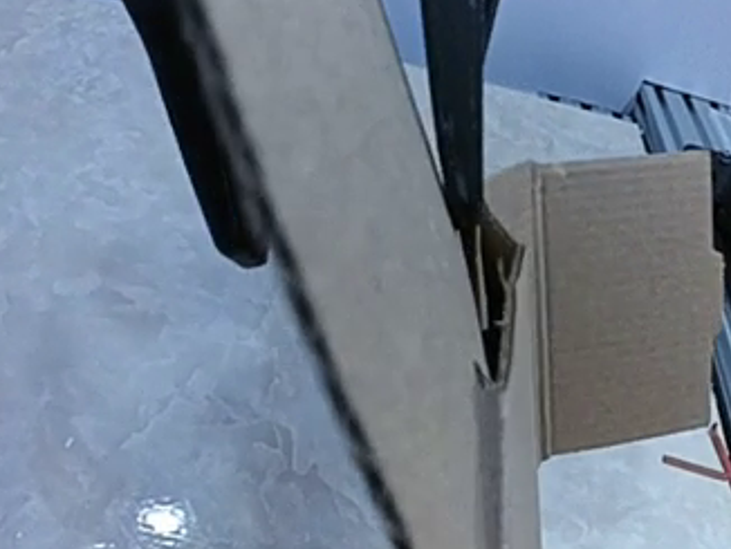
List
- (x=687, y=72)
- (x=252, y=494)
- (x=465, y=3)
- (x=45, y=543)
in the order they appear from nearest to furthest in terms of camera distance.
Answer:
(x=465, y=3) → (x=45, y=543) → (x=252, y=494) → (x=687, y=72)

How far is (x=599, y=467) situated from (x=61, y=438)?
23.6 cm

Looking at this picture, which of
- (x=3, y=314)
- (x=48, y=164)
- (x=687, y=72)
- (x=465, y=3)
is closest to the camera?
(x=465, y=3)

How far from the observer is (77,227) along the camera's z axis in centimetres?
40.2

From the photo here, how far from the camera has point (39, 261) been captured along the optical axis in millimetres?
379

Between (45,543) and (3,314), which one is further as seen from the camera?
(3,314)

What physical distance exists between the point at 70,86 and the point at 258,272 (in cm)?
21.2

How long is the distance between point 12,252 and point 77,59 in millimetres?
204

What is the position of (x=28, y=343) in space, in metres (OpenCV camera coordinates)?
(-0.154, 0.033, 0.340)

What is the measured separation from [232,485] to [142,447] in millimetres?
41

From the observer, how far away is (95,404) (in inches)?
12.80

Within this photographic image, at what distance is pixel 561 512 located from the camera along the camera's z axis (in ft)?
1.065

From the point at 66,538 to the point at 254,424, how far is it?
9.6 cm

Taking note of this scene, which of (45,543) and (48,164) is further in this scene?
(48,164)

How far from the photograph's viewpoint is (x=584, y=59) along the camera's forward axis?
2.224 feet

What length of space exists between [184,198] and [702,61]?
0.493 metres

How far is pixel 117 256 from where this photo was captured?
39.3 centimetres

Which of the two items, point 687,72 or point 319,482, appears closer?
point 319,482

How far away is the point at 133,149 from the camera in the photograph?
461 mm

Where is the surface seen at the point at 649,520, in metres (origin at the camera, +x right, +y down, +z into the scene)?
(0.124, 0.113, 0.329)

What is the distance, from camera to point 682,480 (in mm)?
348

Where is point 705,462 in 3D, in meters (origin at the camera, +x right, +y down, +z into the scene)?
(0.164, 0.095, 0.358)

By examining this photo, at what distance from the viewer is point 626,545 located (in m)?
0.316
